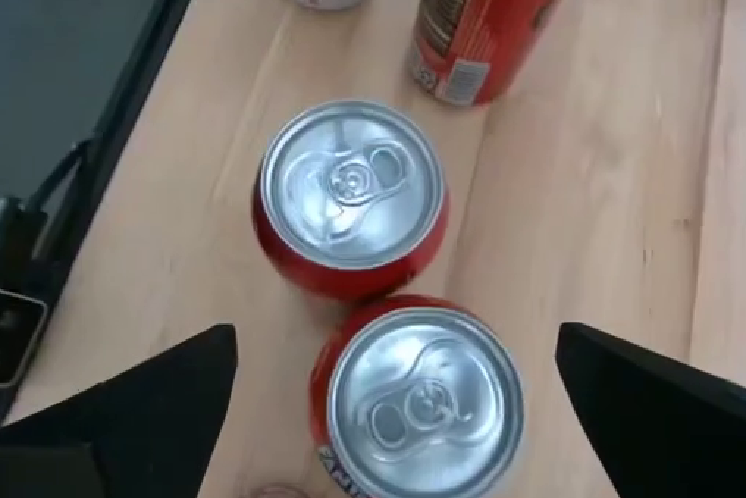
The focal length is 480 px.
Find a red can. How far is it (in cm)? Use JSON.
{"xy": [480, 27], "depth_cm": 21.9}
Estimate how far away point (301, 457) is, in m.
0.237
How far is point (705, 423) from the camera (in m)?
0.067
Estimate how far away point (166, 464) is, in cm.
7.6
